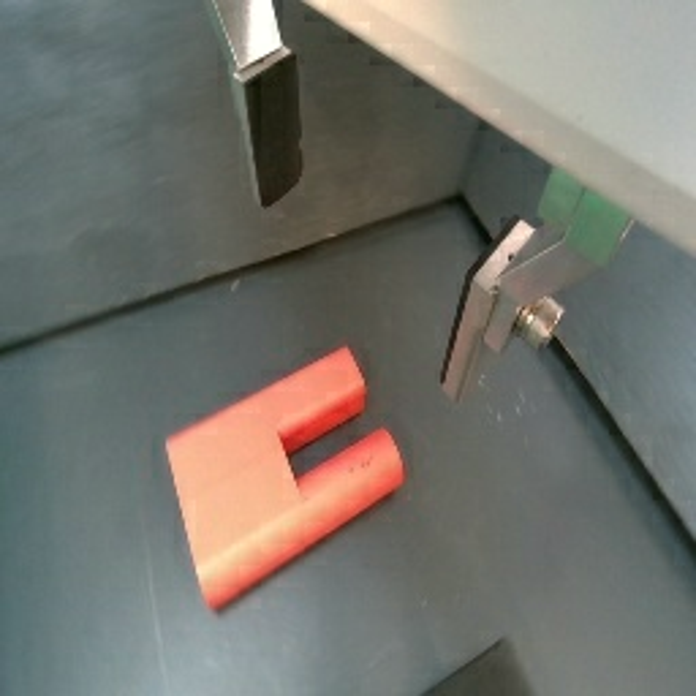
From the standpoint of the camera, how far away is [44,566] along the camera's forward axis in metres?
0.20

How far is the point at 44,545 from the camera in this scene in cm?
20.2

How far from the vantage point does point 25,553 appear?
20.0 centimetres

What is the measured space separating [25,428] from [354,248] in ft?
0.70

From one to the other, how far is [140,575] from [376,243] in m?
0.21

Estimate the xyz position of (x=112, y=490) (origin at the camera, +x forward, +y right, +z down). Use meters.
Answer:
(0.215, -0.116, 0.055)

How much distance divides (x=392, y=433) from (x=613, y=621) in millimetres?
123

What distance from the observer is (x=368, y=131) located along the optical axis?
0.950 ft

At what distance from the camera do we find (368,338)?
0.27m

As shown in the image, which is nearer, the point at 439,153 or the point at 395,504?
the point at 395,504

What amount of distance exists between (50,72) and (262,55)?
0.17m

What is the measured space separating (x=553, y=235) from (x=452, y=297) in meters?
0.19

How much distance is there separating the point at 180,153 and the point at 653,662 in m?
0.32

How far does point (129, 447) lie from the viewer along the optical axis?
0.23 m

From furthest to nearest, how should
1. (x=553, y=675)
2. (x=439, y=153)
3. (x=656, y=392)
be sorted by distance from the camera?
1. (x=439, y=153)
2. (x=656, y=392)
3. (x=553, y=675)

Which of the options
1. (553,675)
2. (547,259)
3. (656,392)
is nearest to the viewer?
(547,259)

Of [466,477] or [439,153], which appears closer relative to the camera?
[466,477]

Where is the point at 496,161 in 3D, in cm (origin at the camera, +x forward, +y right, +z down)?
(30.5, 11.3, -10.1)

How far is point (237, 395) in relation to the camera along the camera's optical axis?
244mm

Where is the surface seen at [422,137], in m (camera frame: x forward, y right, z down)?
(0.303, 0.059, -0.113)

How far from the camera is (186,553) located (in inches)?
8.02

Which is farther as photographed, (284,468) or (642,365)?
(642,365)

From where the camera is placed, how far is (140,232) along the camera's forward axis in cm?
25.5
